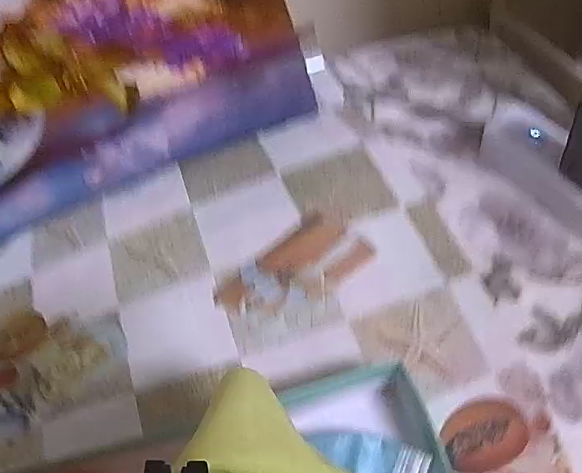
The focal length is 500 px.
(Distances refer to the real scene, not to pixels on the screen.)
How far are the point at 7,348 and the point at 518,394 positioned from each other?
33.8 cm

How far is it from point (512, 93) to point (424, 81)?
0.260 ft

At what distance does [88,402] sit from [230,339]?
9.8 cm

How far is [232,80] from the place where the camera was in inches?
14.61

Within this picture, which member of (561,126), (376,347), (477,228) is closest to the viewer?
(376,347)

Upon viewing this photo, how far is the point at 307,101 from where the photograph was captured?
1.300 feet

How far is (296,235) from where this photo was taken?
1.087ft

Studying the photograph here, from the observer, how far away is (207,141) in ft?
1.282

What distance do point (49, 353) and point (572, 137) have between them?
0.371 m

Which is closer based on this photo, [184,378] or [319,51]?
[184,378]

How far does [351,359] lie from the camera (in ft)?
0.906

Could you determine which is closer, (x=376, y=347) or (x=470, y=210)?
(x=376, y=347)

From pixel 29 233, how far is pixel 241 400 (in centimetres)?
29.6

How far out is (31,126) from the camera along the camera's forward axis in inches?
13.40

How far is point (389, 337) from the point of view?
0.281 m

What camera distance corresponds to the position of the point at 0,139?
33.6 centimetres

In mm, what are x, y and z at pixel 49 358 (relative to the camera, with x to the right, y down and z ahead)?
(-162, 79, 300)

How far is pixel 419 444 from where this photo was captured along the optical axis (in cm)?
23.2

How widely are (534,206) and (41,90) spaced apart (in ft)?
1.182

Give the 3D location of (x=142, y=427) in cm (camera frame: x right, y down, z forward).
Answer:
(-8.4, 11.0, 26.4)

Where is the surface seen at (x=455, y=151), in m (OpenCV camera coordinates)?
(0.126, -0.067, 0.362)

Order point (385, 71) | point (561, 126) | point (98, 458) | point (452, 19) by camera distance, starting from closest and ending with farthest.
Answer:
point (98, 458) → point (561, 126) → point (385, 71) → point (452, 19)

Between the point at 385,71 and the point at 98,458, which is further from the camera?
the point at 385,71
